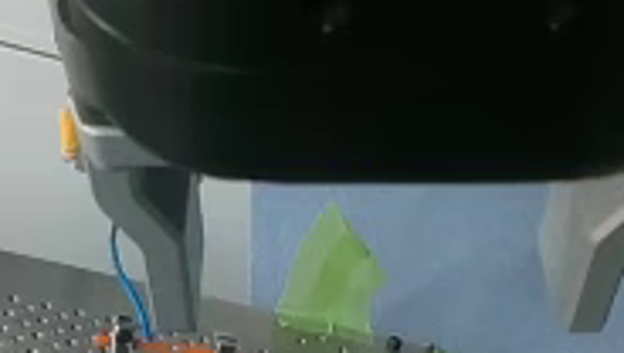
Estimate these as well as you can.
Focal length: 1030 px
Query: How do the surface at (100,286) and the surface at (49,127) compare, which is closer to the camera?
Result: The surface at (100,286).
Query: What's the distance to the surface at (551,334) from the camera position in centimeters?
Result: 87.5 cm.
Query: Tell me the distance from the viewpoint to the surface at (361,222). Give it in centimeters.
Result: 95.5 cm.
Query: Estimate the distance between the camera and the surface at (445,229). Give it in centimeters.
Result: 96.8 cm.
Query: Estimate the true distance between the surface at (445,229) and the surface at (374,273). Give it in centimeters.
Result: 23.7 cm.
